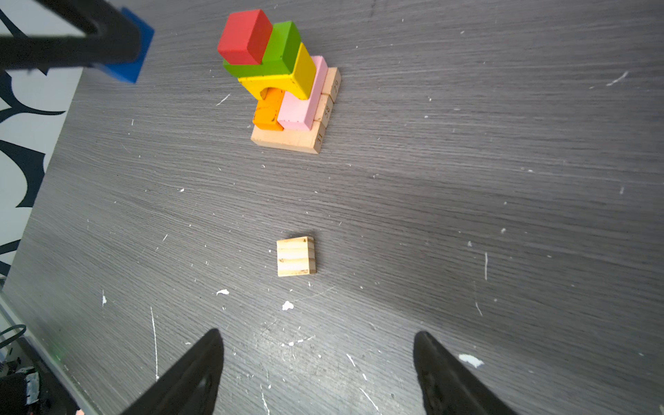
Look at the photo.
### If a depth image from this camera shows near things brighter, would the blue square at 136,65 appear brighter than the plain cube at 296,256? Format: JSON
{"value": "yes"}

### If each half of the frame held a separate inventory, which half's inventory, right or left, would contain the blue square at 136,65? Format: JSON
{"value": "left"}

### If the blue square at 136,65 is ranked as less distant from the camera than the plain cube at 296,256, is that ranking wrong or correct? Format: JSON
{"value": "correct"}

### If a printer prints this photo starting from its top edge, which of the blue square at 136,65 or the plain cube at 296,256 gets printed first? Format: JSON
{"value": "the blue square"}

